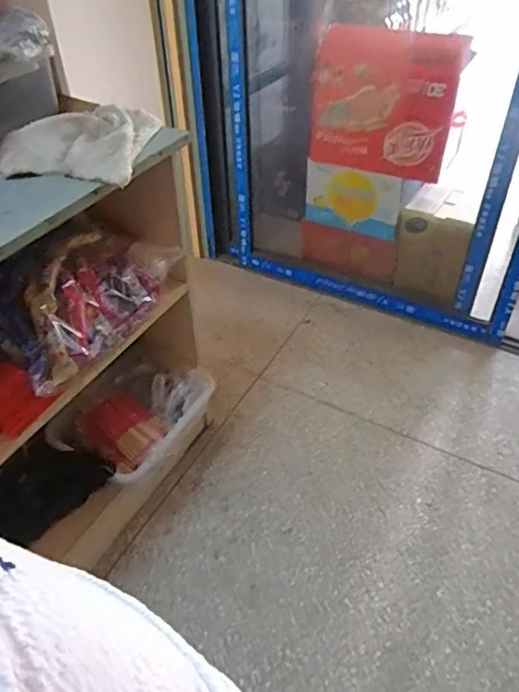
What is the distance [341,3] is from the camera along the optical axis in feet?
6.574

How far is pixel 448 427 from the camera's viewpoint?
1417mm

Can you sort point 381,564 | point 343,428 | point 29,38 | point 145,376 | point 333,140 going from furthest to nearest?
point 333,140 > point 343,428 > point 145,376 > point 381,564 > point 29,38

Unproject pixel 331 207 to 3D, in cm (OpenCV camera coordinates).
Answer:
(22.9, -44.5, 171.8)

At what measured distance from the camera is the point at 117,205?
1.060 m

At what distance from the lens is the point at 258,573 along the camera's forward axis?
114.1cm

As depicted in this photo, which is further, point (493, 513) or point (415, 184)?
point (415, 184)

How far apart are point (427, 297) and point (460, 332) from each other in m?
0.143

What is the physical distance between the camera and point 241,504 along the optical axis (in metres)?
1.258

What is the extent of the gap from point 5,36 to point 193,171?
49.63 inches

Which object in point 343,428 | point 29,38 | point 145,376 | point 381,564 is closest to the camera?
point 29,38

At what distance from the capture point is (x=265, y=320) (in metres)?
1.739

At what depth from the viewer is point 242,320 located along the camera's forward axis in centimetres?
172.9

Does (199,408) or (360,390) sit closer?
(199,408)

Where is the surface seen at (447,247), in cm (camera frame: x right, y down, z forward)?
(54.8, -28.9, 157.8)

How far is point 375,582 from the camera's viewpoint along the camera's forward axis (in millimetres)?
1134

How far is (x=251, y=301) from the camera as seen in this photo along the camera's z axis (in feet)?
5.932

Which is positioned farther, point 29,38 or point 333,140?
point 333,140

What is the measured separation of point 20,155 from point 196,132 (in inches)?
48.86

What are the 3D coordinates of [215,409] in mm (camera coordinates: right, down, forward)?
(-120, 171, 1438)

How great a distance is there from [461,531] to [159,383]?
746 millimetres

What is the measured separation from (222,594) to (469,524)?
0.567m

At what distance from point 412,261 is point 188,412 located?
2.942 ft
